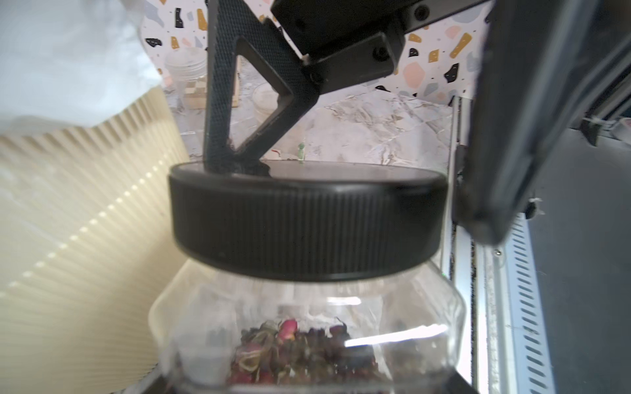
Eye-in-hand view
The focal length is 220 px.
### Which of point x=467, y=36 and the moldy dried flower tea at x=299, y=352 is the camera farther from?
point x=467, y=36

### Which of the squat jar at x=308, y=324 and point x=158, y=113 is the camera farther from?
point x=158, y=113

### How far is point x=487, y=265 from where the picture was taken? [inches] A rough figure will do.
13 in

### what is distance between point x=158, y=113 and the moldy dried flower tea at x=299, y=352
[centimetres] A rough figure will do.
15 cm

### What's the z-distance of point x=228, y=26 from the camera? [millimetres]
93 mm

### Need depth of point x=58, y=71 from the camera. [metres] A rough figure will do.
0.07 m

